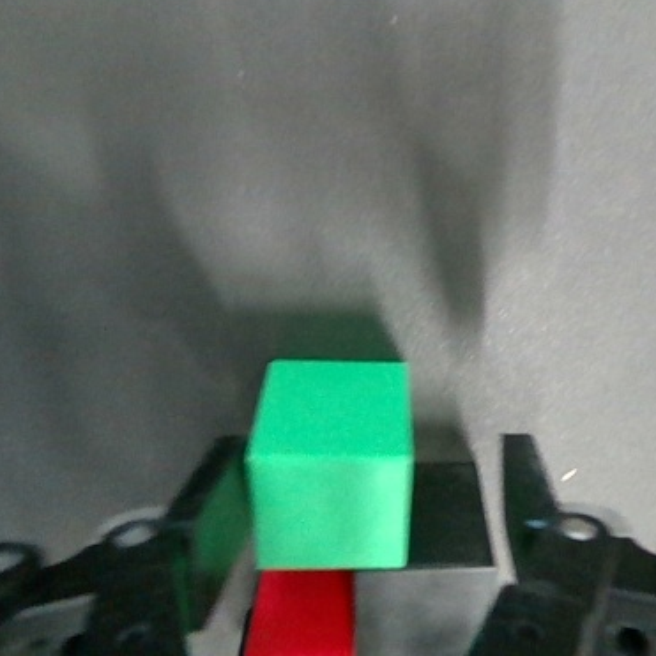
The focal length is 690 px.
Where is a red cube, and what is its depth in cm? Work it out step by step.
Location: (305, 616)
Endpoints: (248, 613), (354, 613)
Span in pixels = 354 - 248 = 106 px
Real span ≈ 2.3 cm
Depth = focal length * real span / span in pixels = 690 * 2.3 / 106 = 15.0 cm
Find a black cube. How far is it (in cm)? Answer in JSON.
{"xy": [439, 515], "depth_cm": 15.7}
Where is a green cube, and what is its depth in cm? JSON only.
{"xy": [331, 462], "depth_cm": 13.0}
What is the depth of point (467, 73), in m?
0.145
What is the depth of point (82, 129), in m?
0.146
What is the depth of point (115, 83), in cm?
14.2
